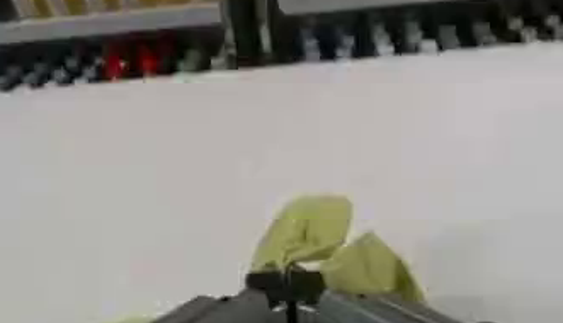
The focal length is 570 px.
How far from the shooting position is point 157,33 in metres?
1.290

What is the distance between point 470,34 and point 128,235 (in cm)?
100.3

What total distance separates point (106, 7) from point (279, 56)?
0.364 metres

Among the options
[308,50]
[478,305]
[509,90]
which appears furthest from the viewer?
[308,50]

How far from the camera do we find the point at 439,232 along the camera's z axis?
35.7 centimetres

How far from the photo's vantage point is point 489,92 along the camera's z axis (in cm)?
50.9

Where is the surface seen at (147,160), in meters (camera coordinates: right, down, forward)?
(-0.113, -0.001, 0.471)

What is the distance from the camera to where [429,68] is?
565 millimetres

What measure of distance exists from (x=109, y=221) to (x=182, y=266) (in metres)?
0.082

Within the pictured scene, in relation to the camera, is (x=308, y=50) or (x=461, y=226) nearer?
(x=461, y=226)

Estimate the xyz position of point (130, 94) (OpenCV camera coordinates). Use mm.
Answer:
(-160, -71, 592)

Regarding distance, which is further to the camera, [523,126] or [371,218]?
[523,126]

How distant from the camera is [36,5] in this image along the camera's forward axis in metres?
1.116

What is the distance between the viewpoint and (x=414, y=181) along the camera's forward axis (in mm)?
407

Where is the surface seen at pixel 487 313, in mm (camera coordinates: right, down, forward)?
(109, 80, 298)

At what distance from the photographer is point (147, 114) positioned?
21.40 inches

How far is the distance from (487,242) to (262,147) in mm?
198

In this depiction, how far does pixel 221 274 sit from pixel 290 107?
0.219 m

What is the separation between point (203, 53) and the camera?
4.175 feet

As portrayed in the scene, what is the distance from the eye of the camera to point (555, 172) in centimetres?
39.7

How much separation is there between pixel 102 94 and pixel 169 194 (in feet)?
0.744

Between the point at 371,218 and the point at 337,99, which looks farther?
the point at 337,99

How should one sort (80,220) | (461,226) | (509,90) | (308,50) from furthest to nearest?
(308,50) > (509,90) > (80,220) > (461,226)
